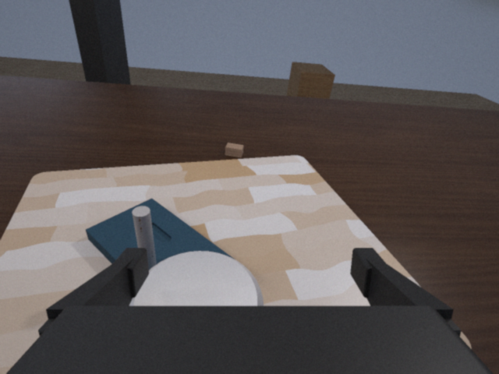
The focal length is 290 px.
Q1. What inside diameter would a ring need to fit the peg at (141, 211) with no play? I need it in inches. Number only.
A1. 0.6

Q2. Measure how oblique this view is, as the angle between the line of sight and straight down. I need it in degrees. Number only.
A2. 56

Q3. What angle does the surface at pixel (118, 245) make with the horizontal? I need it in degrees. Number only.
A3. 0

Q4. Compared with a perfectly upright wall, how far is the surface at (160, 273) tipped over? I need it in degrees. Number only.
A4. 90

